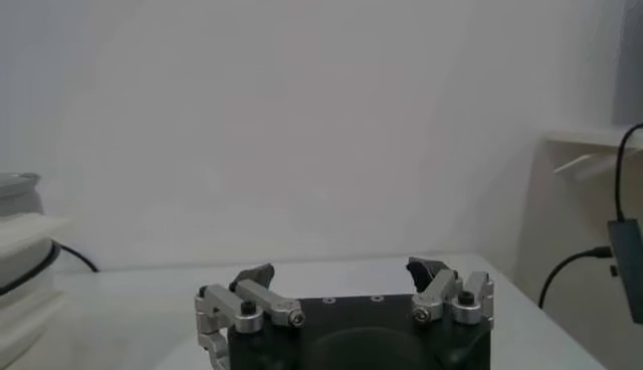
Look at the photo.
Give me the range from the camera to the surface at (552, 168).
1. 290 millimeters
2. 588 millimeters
2
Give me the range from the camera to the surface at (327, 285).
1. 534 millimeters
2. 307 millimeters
1
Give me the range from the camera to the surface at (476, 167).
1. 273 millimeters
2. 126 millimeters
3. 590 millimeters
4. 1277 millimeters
3
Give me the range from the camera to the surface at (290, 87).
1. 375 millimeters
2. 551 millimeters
2
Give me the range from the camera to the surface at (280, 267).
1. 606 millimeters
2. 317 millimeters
1
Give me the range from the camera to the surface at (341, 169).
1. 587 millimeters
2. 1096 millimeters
1
